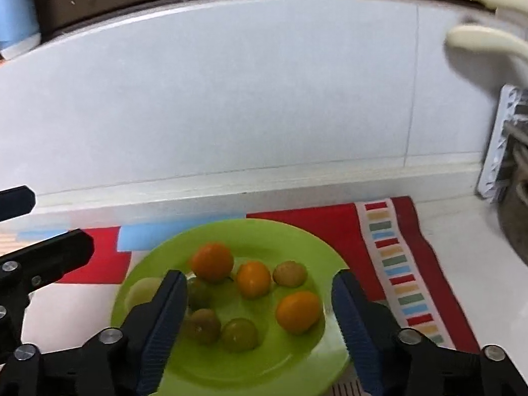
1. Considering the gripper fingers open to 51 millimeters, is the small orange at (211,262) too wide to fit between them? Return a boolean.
false
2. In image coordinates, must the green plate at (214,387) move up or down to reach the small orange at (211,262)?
up
